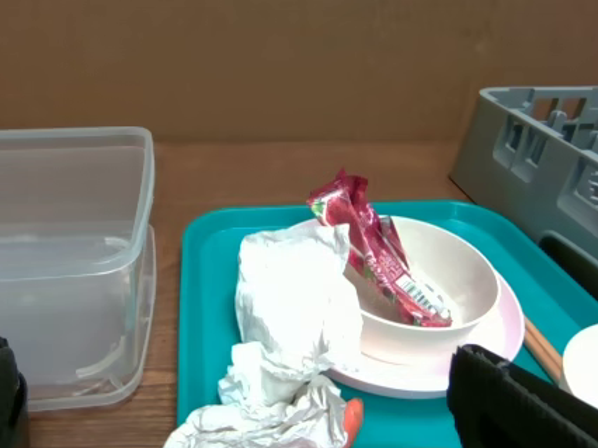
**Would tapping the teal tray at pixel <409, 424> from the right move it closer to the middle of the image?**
Yes

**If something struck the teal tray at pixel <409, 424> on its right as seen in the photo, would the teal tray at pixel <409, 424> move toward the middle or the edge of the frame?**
The middle

